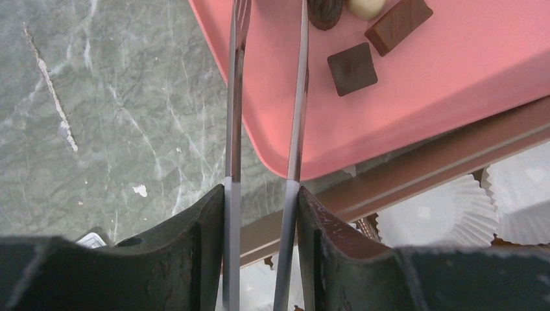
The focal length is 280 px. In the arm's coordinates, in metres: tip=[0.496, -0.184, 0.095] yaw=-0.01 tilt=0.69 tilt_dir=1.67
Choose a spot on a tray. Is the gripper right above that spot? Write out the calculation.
Tray: at (464, 70)
Spot straight below the gripper: (273, 163)
Gap right in the picture ≈ 0.128 m
Gap up in the picture ≈ 0.068 m
Picture right, in the arm's axes = (cos(yaw), sin(yaw)) = (cos(-0.01), sin(-0.01)) = (1.000, -0.010)
Picture up, in the arm's axes = (-sin(yaw), cos(yaw)) = (0.010, 1.000)
Move = gap right × picture right + gap up × picture up = 0.128 × (1.000, -0.010) + 0.068 × (0.010, 1.000) = (0.129, 0.067) m
Goal = tip + move = (0.496, -0.184) + (0.129, 0.067) = (0.625, -0.117) m
Length of the move = √(0.129² + 0.067²) = 0.145 m
Lined up (within 0.02 m)? 0.145 ≥ 0.02, so no
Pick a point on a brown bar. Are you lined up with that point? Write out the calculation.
Brown bar: at (411, 12)
Spot straight below the gripper: (273, 163)
Gap right in the picture ≈ 0.085 m
Gap up in the picture ≈ 0.102 m
Picture right, in the arm's axes = (cos(yaw), sin(yaw)) = (cos(-0.01), sin(-0.01)) = (1.000, -0.010)
Picture up, in the arm's axes = (-sin(yaw), cos(yaw)) = (0.010, 1.000)
Move = gap right × picture right + gap up × picture up = 0.085 × (1.000, -0.010) + 0.102 × (0.010, 1.000) = (0.086, 0.101) m
Goal = tip + move = (0.496, -0.184) + (0.086, 0.101) = (0.582, -0.083) m
Length of the move = √(0.086² + 0.101²) = 0.133 m
Lined up (within 0.02 m)? 0.133 ≥ 0.02, so no
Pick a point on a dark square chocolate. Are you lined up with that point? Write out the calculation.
Dark square chocolate: at (350, 63)
Spot straight below the gripper: (273, 163)
Gap right in the picture ≈ 0.049 m
Gap up in the picture ≈ 0.071 m
Picture right, in the arm's axes = (cos(yaw), sin(yaw)) = (cos(-0.01), sin(-0.01)) = (1.000, -0.010)
Picture up, in the arm's axes = (-sin(yaw), cos(yaw)) = (0.010, 1.000)
Move = gap right × picture right + gap up × picture up = 0.049 × (1.000, -0.010) + 0.071 × (0.010, 1.000) = (0.050, 0.071) m
Goal = tip + move = (0.496, -0.184) + (0.050, 0.071) = (0.546, -0.113) m
Length of the move = √(0.050² + 0.071²) = 0.087 m
Lined up (within 0.02 m)? 0.087 ≥ 0.02, so no
